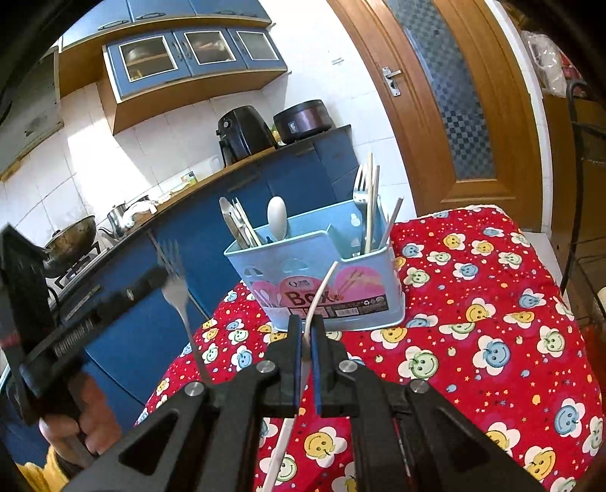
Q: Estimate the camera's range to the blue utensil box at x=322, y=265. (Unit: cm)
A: Depth: 23.1 centimeters.
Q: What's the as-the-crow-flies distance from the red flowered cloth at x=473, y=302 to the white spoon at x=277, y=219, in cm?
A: Close to 25.9 centimeters.
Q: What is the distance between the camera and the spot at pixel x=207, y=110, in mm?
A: Somewhere near 1097 millimeters.
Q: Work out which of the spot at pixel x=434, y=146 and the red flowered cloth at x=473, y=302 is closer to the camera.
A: The red flowered cloth at x=473, y=302 sits closer.
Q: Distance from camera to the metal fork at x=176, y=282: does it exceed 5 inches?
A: Yep
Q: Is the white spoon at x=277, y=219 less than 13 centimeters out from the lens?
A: Nope
